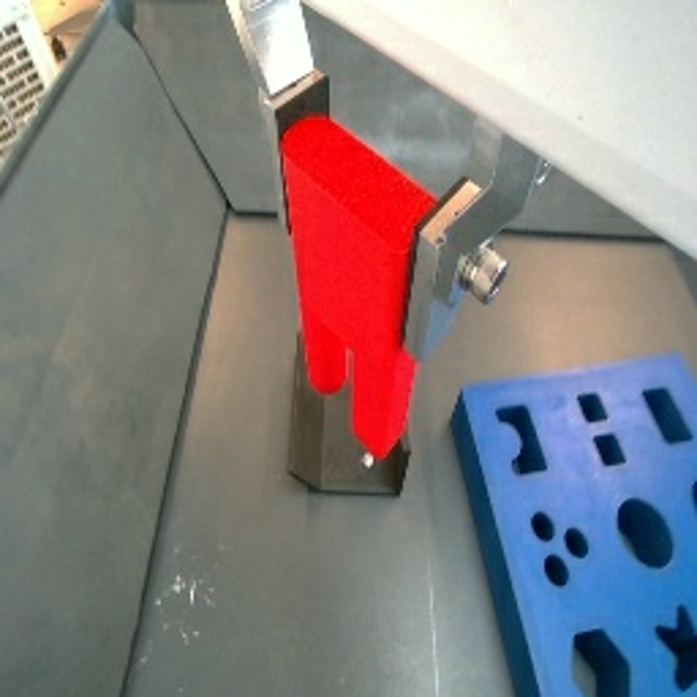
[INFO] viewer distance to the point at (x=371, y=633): 35.5 centimetres.
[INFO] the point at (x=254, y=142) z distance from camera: 57.5 centimetres.
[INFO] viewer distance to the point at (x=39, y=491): 32.3 centimetres.
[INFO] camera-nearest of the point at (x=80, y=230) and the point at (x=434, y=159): The point at (x=80, y=230).
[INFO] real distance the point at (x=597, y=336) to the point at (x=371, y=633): 36.3 centimetres.
